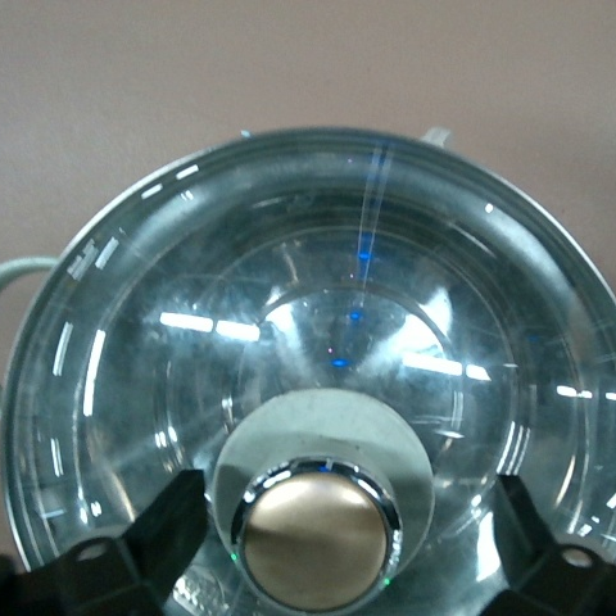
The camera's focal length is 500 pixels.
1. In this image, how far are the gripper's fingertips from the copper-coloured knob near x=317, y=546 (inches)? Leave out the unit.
1.3
